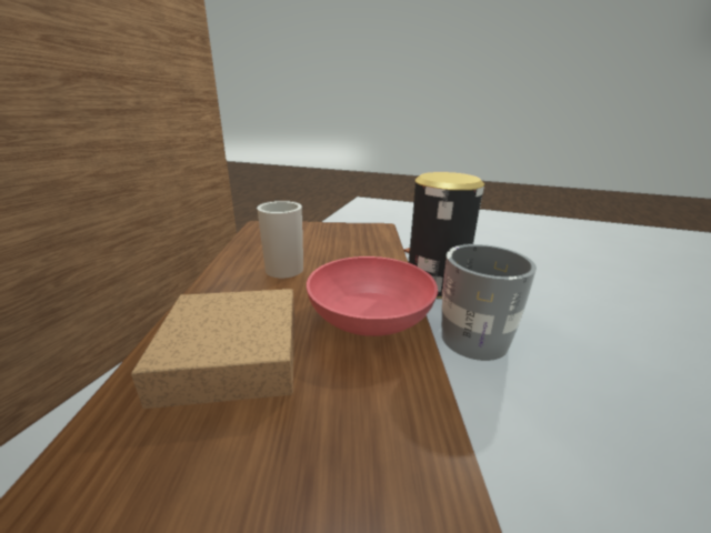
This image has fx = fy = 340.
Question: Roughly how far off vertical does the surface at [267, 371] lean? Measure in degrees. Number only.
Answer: 0

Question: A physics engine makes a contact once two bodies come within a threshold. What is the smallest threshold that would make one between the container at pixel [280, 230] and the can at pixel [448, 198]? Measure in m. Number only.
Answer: 0.124

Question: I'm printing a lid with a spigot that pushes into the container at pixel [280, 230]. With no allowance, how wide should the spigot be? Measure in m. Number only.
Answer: 0.042

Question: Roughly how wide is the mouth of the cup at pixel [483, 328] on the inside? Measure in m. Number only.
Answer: 0.060

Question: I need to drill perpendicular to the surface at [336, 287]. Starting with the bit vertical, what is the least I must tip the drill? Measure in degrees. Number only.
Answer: 46

